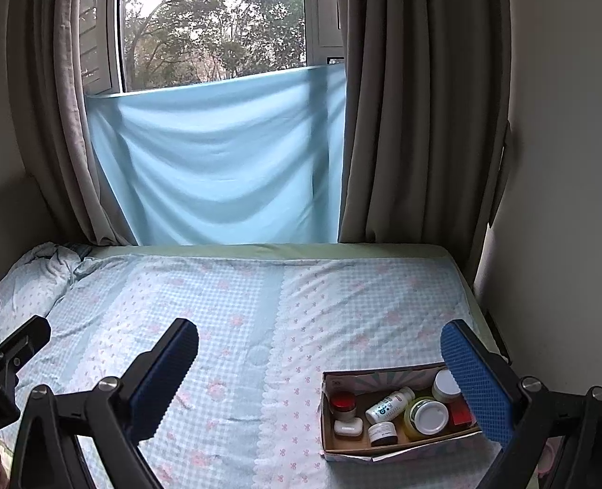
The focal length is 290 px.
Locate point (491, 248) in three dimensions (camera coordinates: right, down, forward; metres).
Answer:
(0.707, 0.019, 0.907)

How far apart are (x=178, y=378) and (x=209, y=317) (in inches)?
29.82

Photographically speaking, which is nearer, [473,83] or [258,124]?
[473,83]

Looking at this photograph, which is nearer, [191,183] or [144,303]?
[144,303]

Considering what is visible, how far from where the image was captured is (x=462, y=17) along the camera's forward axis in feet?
1.888

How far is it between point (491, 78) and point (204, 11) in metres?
1.090

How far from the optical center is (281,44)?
89.8 centimetres

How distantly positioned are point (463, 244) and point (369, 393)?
70.3 centimetres

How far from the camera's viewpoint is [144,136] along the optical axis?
1088 millimetres

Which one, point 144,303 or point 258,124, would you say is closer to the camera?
point 144,303

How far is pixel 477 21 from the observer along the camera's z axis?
0.552m

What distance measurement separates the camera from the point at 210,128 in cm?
106.3

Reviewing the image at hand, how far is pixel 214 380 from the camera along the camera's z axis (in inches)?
24.70

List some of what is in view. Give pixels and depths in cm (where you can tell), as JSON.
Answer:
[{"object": "wall", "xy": [598, 200]}, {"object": "white bottle", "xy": [388, 406], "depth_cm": 49.5}, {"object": "white lid", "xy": [425, 418], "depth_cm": 43.2}, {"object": "blue cloth", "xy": [223, 163], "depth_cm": 114.0}, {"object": "bed", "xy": [246, 308], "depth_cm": 82.3}, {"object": "small open cardboard box", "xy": [346, 448]}]

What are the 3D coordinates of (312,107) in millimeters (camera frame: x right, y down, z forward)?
(39, -514, 993)

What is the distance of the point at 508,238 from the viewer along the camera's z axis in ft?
2.564

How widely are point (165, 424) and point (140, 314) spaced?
0.403 m

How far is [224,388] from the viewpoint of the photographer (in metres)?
0.611
